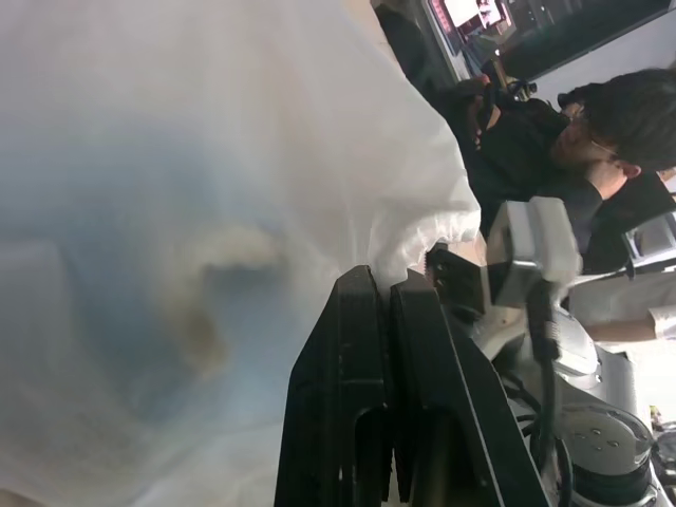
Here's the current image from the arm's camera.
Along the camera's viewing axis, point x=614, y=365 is 24.8 centimeters out.
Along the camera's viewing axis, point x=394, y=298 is 7.6 centimeters out.
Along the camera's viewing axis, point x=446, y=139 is 14.6 centimeters out.
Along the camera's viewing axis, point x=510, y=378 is 23.4 centimeters out.
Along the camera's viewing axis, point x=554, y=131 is 96.6 centimeters out.
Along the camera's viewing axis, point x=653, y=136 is 87.9 centimeters out.
